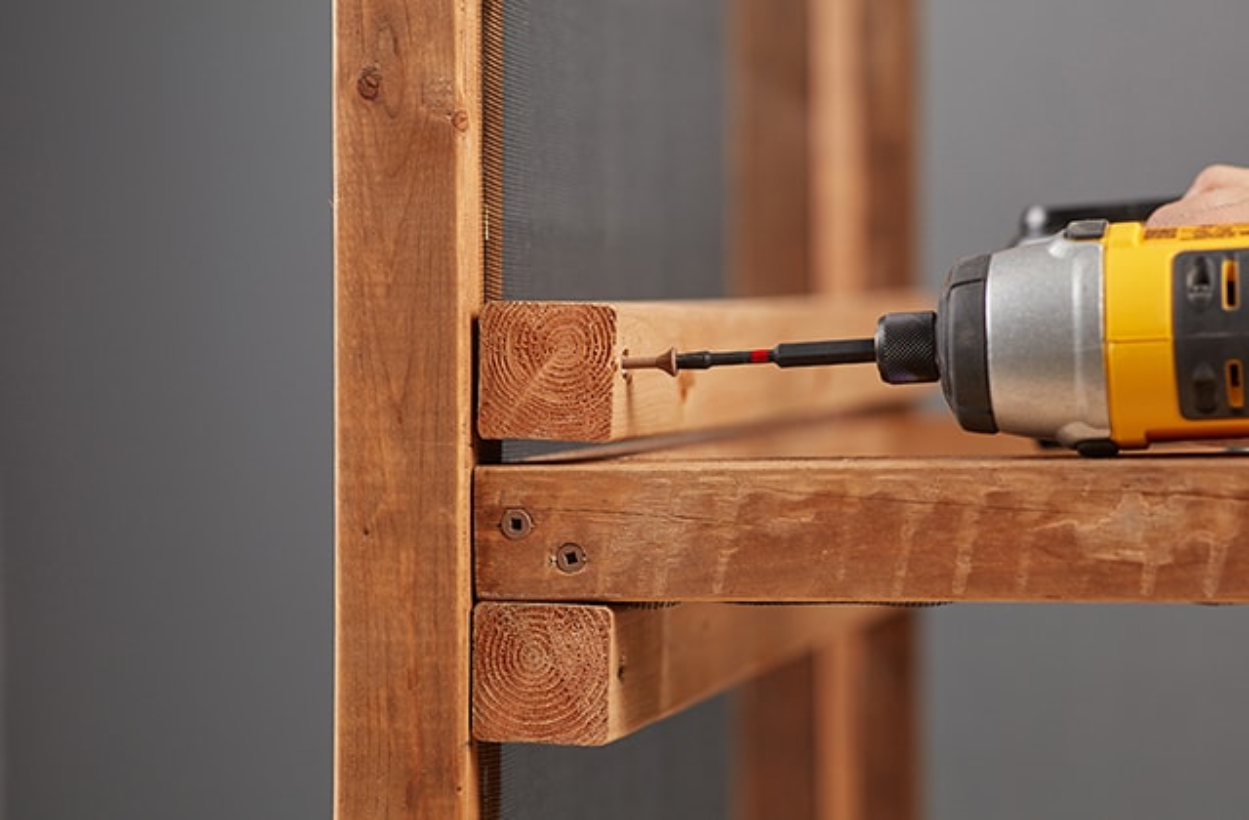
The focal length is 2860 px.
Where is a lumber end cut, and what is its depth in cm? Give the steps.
Pixel: (541, 674)
Edge pixels: (477, 606), (605, 742)
Span in pixels = √((605 - 477)² + (742 - 606)²) = 187 px
True span ≈ 5.2 cm
Distance from the camera = focal length · true span / span in pixels = 2860 · 5.2 / 187 = 79.5 cm
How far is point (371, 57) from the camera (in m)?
0.790
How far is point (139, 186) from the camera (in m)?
0.805
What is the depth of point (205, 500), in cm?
81.8
